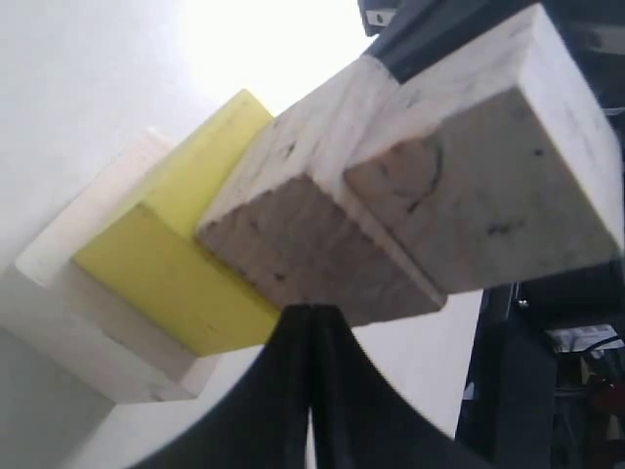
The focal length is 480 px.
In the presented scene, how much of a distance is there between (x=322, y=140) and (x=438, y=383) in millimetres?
349

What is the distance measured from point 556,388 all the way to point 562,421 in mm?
1787

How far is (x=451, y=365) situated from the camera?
42.1cm

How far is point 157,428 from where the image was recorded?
0.799ft

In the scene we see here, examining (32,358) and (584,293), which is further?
(584,293)

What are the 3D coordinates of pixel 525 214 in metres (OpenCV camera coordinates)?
(0.041, 0.000, 0.092)

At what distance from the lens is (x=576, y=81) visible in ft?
0.32

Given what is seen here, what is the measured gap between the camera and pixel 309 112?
0.429ft

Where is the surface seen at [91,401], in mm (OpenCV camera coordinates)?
(-103, 88, 228)

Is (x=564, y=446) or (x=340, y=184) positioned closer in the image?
(x=340, y=184)

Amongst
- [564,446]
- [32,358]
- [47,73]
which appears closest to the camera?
[32,358]

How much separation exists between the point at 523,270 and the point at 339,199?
4.2 cm

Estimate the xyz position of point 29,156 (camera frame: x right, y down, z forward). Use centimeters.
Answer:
(-14.0, -2.8, 24.1)

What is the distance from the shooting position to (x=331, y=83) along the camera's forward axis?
13.6cm

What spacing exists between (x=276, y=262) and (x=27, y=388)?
0.517ft

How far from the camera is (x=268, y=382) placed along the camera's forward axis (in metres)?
0.08

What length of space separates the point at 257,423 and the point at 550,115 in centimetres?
6.8

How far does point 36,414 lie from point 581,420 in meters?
2.40

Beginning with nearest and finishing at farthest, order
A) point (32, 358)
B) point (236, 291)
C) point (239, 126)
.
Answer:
1. point (236, 291)
2. point (239, 126)
3. point (32, 358)

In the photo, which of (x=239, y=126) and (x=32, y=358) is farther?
(x=32, y=358)

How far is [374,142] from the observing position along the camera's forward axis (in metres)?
0.10

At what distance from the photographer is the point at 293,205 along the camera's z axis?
4.31 inches

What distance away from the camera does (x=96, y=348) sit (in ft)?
0.61
